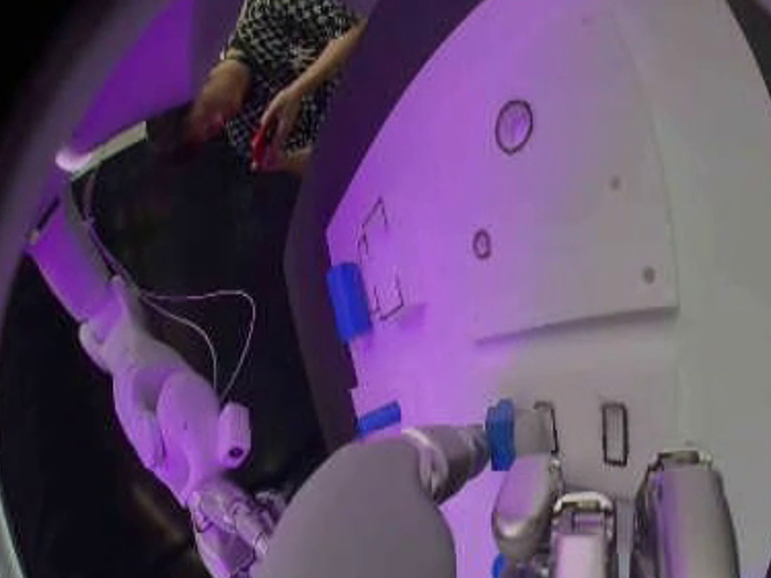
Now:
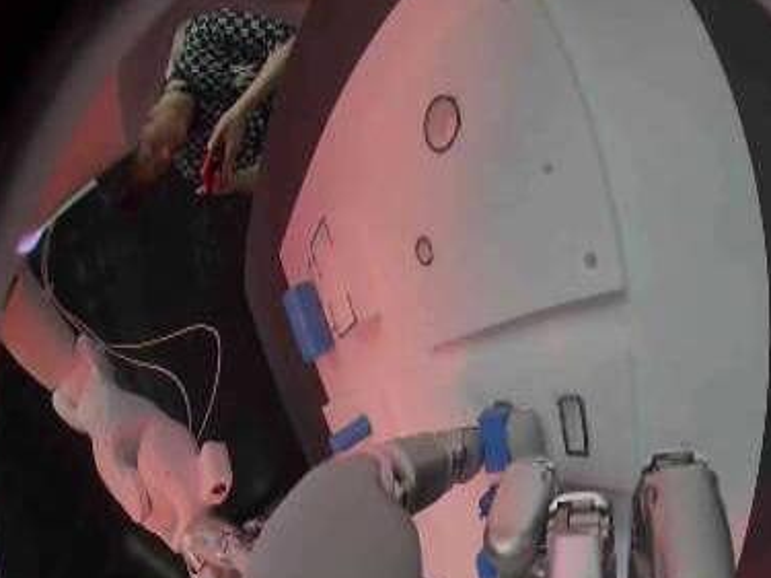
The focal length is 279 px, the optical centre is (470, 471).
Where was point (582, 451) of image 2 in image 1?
[621, 460]
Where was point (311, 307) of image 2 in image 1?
[354, 287]
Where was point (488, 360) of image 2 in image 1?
[535, 360]
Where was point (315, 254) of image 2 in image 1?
[367, 234]
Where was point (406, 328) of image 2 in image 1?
[453, 317]
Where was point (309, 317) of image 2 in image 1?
[352, 295]
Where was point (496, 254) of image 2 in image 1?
[556, 257]
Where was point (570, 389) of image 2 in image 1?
[615, 397]
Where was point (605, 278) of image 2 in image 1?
[660, 294]
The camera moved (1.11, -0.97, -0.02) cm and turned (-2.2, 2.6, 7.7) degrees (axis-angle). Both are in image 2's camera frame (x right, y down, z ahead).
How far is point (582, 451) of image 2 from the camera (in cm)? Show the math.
Match in image 1: (621, 460)
Lens distortion: too large to triangulate
Estimated depth ≈ 11.9 cm
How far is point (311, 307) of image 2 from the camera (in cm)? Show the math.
Match in image 1: (354, 287)
Lens distortion: too large to triangulate
Estimated depth ≈ 21.7 cm
